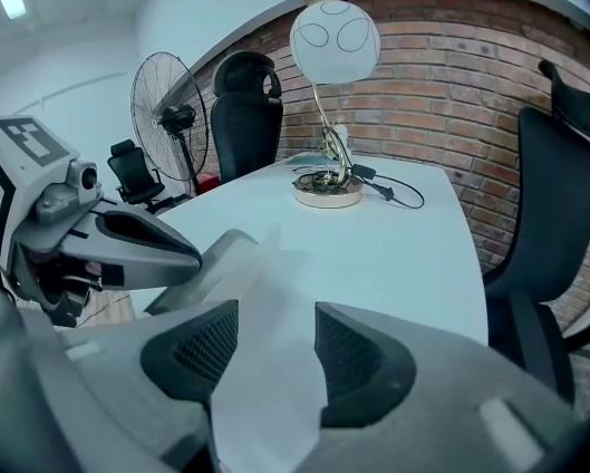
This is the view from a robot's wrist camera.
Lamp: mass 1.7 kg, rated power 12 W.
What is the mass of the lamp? The lamp's mass is 1.7 kg.
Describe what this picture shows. A gripper's jaws point toward a white table with a gold-stemmed lamp on it, with black office chairs, a large fan and a brick wall around it.
How far is the point located at column 258, row 305 from pixel column 123, row 187? In centimeters, please. Round it. Tell me briefly. About 265 cm apart.
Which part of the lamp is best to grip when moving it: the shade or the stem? The stem
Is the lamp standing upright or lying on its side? The lamp is standing upright.
Are the camera and the point located at column 258, row 305 separated by more than 7.4 cm? Reply YES or NO. YES.
